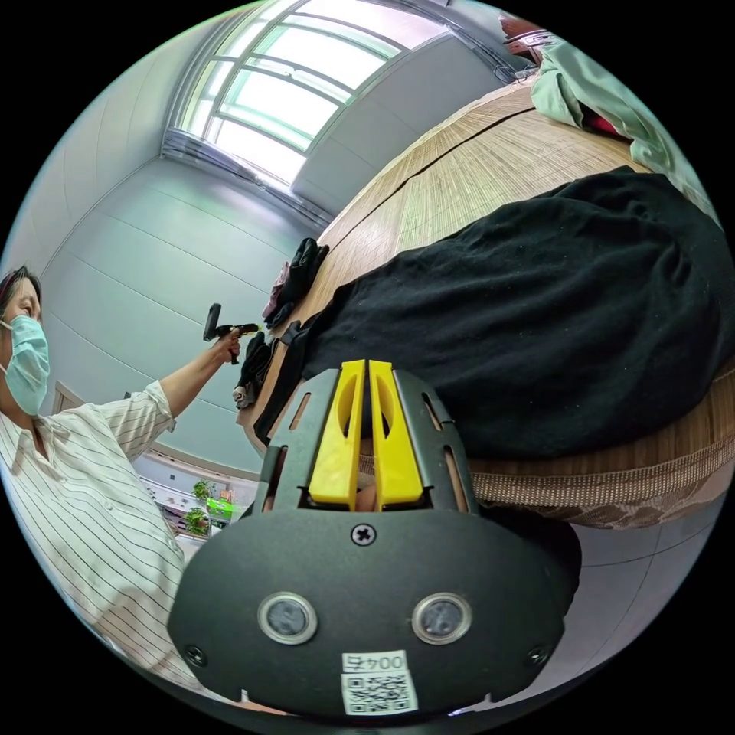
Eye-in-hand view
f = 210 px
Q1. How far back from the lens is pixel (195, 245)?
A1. 1.55 m

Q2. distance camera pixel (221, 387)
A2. 1.72 m

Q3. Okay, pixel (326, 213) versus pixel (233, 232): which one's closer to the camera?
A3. pixel (233, 232)

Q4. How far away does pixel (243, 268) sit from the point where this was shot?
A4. 1.91 m

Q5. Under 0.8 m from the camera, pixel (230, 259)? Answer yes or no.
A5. no

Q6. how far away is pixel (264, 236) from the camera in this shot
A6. 2.06 m

